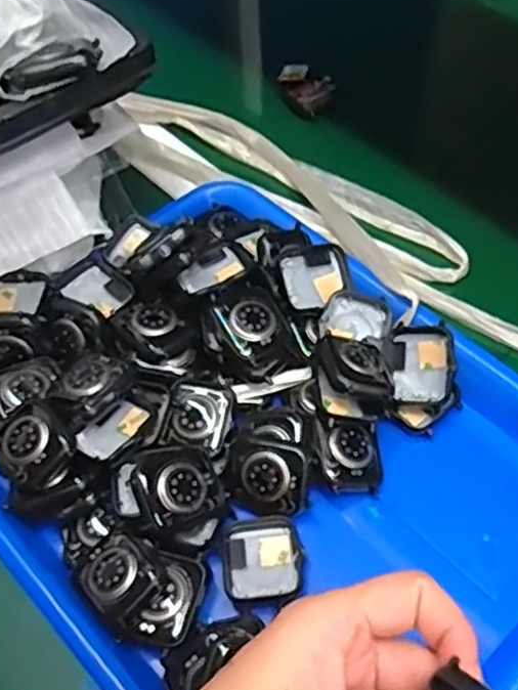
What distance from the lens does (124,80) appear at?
39.0 centimetres

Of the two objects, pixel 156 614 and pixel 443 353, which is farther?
pixel 443 353

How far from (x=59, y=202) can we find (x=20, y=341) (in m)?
0.080

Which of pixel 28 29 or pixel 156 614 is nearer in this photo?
pixel 156 614

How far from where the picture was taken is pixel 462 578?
1.109 ft

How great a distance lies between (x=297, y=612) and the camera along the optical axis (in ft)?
0.769

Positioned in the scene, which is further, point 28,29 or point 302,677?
point 28,29

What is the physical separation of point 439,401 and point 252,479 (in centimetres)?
10.9

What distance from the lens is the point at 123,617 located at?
308mm

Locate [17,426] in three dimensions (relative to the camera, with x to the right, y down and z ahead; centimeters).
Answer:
(-12.0, 4.1, 35.7)

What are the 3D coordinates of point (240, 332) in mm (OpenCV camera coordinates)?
(-10, -6, 379)

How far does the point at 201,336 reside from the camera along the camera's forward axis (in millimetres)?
394

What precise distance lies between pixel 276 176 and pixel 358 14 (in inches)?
25.47

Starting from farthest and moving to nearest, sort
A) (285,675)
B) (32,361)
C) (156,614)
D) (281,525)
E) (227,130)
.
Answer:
(227,130) > (32,361) > (281,525) > (156,614) > (285,675)

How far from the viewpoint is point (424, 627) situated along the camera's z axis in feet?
0.773

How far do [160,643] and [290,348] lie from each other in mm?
165

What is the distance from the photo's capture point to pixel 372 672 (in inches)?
9.35

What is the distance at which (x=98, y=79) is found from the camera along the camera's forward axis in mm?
378

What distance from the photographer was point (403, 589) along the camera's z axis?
9.44 inches

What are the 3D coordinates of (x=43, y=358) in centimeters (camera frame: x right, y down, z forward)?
(-11.9, 0.9, 39.9)

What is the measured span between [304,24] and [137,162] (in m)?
0.642

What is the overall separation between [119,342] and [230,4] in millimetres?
779

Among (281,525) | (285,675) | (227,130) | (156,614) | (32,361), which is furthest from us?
(227,130)
